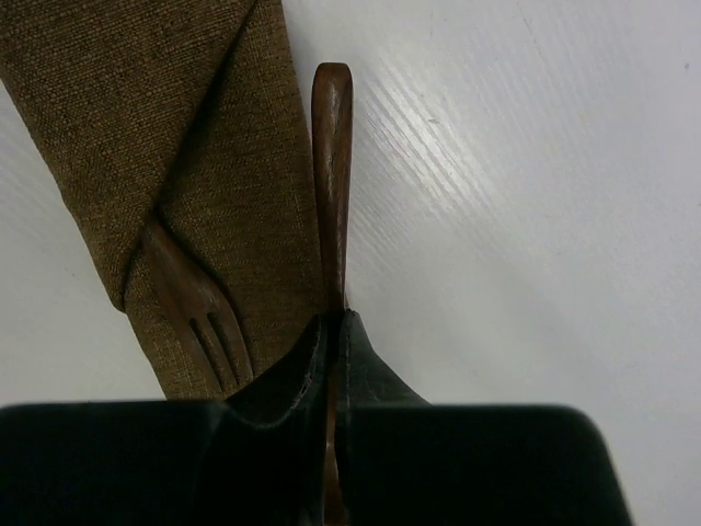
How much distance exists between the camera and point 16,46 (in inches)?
4.99

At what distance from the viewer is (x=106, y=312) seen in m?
0.176

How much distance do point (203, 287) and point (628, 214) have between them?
0.187 meters

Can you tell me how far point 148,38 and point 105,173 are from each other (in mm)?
45

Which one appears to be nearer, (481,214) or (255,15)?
(255,15)

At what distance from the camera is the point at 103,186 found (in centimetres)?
14.5

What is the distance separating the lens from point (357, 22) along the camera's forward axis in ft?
0.462

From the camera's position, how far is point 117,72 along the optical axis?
132 millimetres

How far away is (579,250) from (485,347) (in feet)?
0.212

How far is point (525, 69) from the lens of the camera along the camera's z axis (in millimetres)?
156

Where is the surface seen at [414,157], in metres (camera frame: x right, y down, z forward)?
(0.024, -0.042, 0.165)

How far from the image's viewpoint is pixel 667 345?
9.46 inches

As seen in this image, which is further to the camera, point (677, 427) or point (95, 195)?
point (677, 427)

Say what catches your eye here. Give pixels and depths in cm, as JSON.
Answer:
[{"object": "fork", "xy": [203, 318], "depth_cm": 17.7}, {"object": "case", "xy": [122, 99], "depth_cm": 13.5}, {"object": "spoon", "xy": [331, 164], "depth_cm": 11.7}]

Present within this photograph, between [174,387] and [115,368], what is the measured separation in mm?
27

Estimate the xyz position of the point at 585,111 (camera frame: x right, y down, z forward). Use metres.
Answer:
(0.091, -0.060, 0.167)

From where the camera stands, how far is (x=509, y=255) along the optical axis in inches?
7.63

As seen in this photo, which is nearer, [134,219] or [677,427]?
[134,219]
